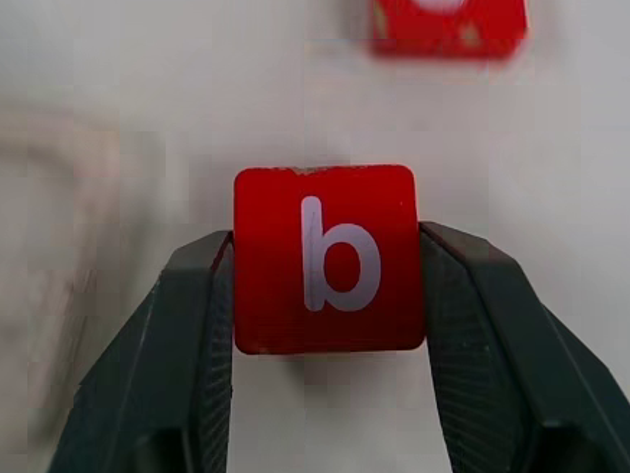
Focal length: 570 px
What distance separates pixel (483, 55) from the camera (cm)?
12.0

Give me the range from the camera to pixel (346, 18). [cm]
12.3

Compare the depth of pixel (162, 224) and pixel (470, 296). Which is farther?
pixel (162, 224)

